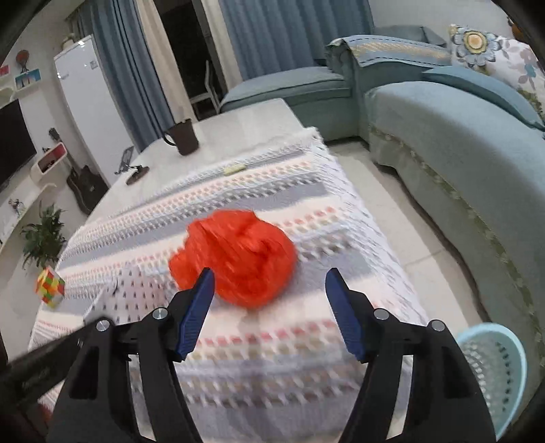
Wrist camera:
Q: Which is nearer in depth, the surface at (x=417, y=217) or the dark mug @ (x=182, y=136)?
A: The dark mug @ (x=182, y=136).
Q: Please tell me the depth of the surface at (x=387, y=62) as seen from the camera. Measure in inches.
A: 25.2 inches.
Q: Is the surface at (x=207, y=66) in excess of 160 inches from the lens? Yes or no?
A: No.
